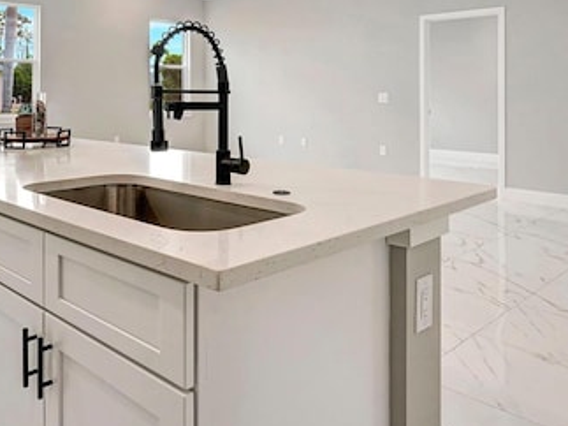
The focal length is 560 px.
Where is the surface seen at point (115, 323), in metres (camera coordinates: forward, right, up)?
(1.00, -0.30, -0.20)

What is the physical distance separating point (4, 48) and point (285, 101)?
155 inches

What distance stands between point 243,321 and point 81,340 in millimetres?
340

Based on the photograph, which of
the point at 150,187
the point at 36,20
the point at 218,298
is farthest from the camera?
the point at 36,20

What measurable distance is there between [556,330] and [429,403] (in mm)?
1830

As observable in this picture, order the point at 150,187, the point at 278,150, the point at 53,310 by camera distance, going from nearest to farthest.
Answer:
the point at 53,310 → the point at 150,187 → the point at 278,150

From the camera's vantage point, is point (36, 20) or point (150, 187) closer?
point (150, 187)

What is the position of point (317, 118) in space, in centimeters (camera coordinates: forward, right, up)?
(788, 43, 130)

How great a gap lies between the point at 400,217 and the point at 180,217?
69 centimetres

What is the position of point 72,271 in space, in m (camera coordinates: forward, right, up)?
(1.08, -0.42, -0.12)

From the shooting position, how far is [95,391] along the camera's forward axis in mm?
1066

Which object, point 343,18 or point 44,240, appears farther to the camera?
point 343,18

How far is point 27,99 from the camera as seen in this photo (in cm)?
679

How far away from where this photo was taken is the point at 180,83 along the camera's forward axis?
29.5 ft

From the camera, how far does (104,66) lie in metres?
7.43

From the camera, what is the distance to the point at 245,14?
8328mm

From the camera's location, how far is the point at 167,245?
36.2 inches

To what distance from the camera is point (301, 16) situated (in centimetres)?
776

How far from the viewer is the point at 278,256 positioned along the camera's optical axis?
3.04ft

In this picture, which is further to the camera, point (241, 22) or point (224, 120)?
point (241, 22)

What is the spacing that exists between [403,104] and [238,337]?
651 centimetres

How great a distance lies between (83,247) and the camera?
3.43 ft

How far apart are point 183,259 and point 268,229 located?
0.83ft
